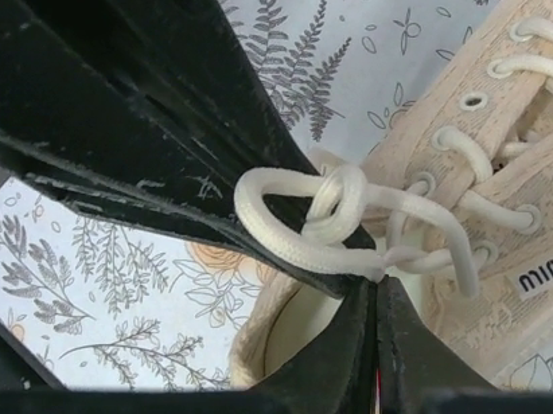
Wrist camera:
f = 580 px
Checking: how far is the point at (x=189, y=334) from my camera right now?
Approximately 28 cm
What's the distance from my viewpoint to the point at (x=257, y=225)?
Approximately 12 cm
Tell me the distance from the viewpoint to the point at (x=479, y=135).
Approximately 16 cm
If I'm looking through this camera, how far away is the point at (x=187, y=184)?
Approximately 12 cm
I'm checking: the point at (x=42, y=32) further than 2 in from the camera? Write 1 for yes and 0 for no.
1
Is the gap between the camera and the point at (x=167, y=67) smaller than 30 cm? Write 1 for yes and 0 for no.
1
